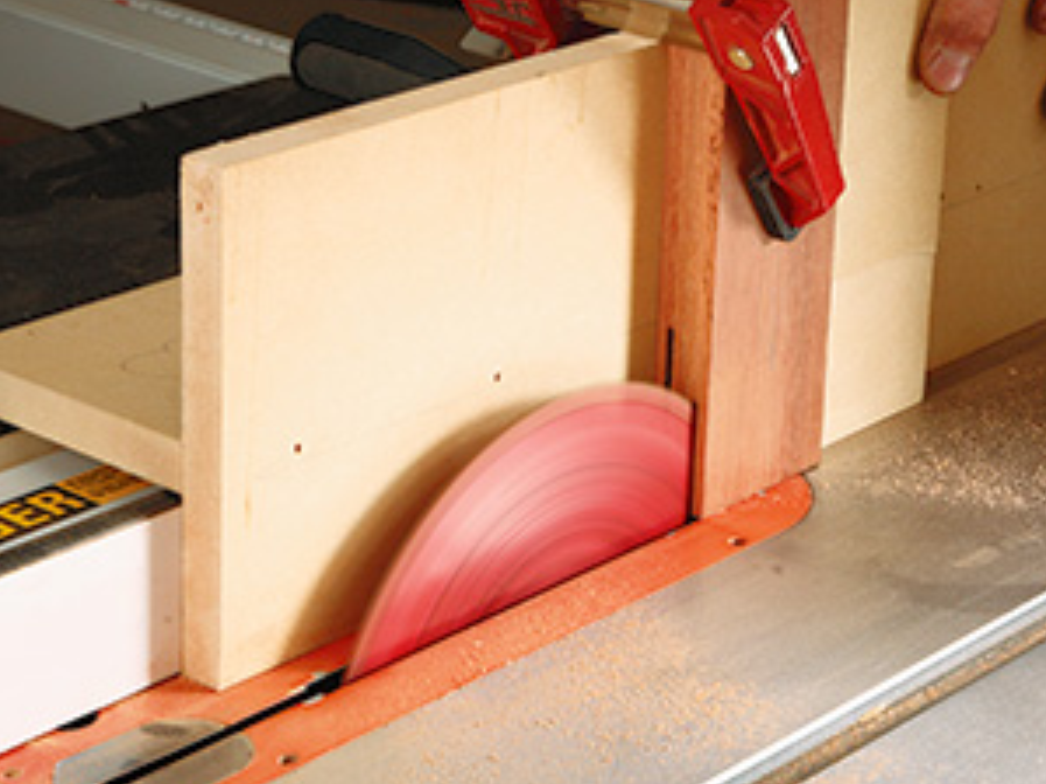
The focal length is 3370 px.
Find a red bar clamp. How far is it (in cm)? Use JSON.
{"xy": [774, 99], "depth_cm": 123.7}
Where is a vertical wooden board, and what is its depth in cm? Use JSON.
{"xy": [886, 54], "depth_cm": 135.0}
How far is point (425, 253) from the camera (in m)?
1.186
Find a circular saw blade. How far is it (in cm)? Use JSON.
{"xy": [536, 516], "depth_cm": 124.5}
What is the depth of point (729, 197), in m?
1.274
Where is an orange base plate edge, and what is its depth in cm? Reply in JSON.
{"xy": [404, 673], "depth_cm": 119.5}
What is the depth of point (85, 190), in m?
1.694
